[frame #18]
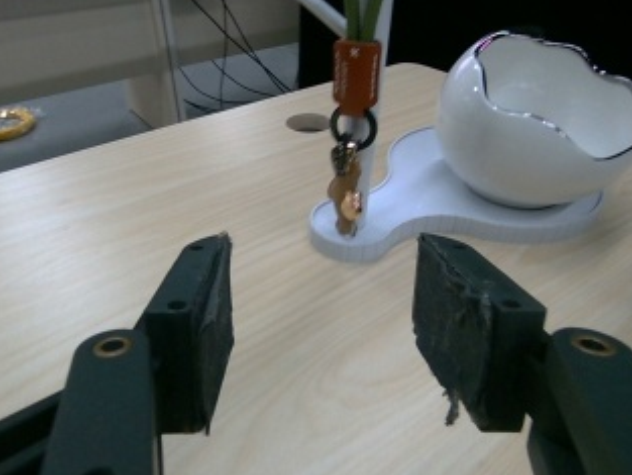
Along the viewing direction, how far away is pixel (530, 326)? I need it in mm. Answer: 74
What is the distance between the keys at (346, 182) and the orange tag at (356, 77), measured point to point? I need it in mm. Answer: 62
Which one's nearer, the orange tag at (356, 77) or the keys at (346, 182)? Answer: orange tag
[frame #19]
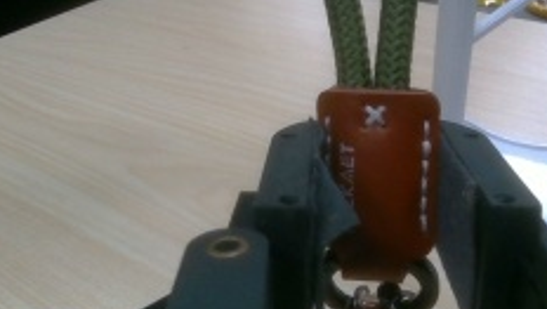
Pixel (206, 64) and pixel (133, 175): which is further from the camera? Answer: pixel (206, 64)
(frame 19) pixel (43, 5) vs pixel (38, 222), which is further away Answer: pixel (43, 5)
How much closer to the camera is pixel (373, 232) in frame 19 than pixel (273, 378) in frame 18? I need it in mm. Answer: 140
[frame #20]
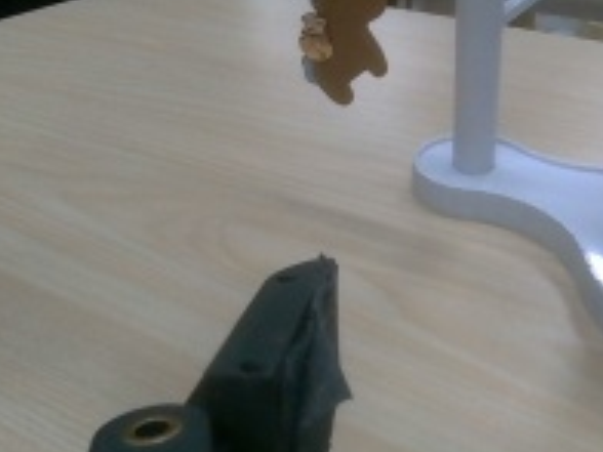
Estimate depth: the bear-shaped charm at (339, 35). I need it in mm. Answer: 271
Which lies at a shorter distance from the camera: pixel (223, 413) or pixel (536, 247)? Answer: pixel (223, 413)
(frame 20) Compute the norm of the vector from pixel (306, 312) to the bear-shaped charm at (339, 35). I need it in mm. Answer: 202
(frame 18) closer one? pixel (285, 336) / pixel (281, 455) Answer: pixel (281, 455)
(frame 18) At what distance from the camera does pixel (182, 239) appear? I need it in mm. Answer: 311
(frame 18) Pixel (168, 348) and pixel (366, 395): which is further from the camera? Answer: pixel (366, 395)
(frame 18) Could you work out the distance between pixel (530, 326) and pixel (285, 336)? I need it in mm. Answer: 185
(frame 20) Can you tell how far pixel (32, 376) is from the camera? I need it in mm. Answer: 243
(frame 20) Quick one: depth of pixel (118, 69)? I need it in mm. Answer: 490
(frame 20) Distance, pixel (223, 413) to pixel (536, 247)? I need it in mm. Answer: 229
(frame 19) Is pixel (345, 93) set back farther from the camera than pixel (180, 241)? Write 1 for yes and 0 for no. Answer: 0
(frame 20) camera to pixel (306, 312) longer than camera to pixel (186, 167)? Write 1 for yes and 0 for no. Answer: 0
